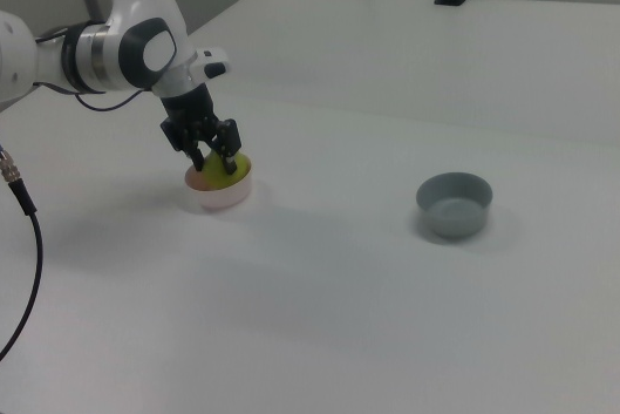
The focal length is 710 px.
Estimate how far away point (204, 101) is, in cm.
113.8
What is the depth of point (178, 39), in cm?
107.1
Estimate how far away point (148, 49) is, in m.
0.985
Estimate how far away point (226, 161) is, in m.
1.199
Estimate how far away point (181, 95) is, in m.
1.132
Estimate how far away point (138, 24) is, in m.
0.993
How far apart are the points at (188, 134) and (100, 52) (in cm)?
24.4
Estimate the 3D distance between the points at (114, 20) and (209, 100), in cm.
21.4
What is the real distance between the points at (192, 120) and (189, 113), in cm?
1.4
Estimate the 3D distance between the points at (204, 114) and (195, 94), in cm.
3.9
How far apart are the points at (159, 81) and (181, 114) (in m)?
0.067
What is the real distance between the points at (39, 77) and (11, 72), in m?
0.206
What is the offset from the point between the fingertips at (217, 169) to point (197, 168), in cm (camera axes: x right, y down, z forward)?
-3.5, -0.2, 0.4
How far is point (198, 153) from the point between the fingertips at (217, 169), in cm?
4.4
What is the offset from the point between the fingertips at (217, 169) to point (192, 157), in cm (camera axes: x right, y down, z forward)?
-4.1, -2.1, -1.0
